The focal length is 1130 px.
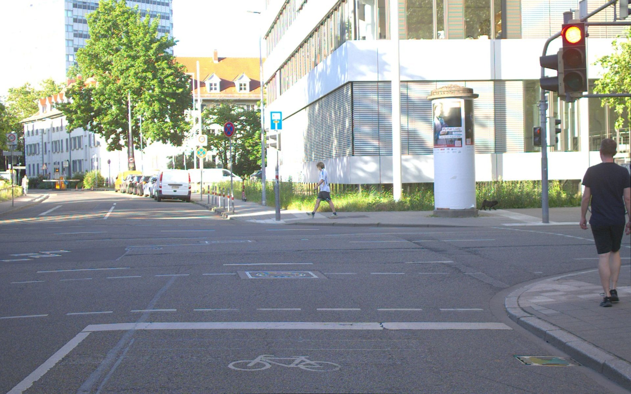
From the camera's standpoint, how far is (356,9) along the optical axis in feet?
162

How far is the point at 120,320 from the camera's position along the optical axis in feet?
39.1

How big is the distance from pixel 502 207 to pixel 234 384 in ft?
106

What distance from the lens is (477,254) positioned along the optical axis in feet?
67.4

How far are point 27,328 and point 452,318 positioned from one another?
4.52 m

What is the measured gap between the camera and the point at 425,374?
885 centimetres

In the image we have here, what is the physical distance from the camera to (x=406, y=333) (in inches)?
441

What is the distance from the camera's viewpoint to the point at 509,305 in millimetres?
13539

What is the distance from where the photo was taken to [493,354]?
999 cm

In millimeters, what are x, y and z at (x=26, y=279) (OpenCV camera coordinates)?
(-4410, 1318, 17289)

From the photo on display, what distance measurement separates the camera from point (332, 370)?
29.4ft

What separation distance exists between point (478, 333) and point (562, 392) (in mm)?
3010

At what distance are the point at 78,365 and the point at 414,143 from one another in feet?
127

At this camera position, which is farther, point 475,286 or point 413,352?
point 475,286

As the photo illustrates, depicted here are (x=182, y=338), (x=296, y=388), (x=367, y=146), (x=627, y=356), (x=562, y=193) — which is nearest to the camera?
(x=296, y=388)

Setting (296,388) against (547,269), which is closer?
(296,388)

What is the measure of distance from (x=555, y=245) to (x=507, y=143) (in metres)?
25.5

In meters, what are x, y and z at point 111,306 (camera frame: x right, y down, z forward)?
(-2.39, 1.33, 13.34)

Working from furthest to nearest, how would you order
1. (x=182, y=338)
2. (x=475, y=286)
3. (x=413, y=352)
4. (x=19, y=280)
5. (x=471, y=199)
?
(x=471, y=199) > (x=19, y=280) > (x=475, y=286) > (x=182, y=338) > (x=413, y=352)

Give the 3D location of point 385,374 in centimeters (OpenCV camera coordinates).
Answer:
(58, 144, 897)

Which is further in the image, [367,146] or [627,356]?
[367,146]

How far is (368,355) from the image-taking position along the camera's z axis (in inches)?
390

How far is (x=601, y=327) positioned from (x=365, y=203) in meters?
30.1
